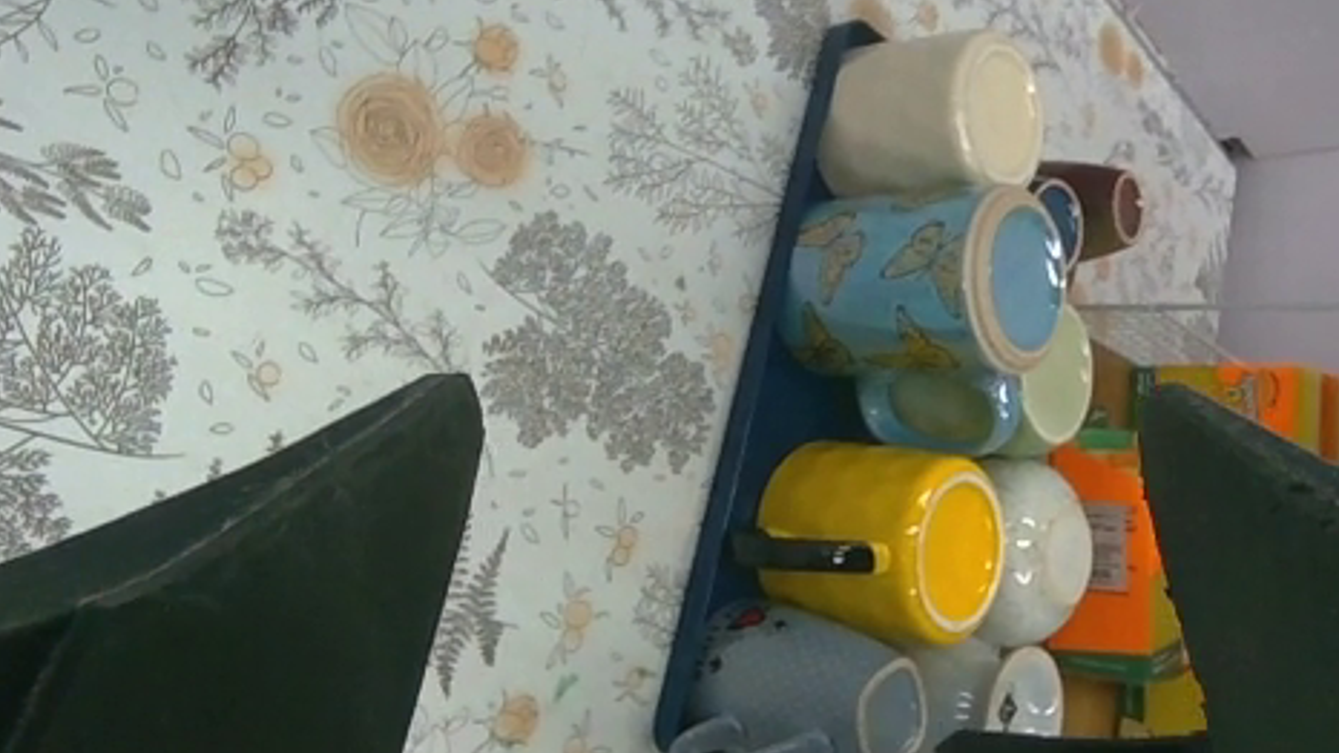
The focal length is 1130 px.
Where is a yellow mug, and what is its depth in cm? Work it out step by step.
Location: (880, 538)
Endpoints: (760, 518), (1000, 563)
Size in pixels = √((1000 − 760)² + (563 − 518)²) = 244 px
Physical size ≈ 11.1 cm
Distance = focal length × physical size ÷ size in pixels = 1130 × 11.1 ÷ 244 = 51.4 cm
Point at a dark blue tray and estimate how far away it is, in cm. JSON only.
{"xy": [785, 409], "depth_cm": 53.8}
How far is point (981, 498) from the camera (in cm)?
51.1
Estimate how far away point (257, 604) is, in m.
0.09
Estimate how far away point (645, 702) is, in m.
0.47
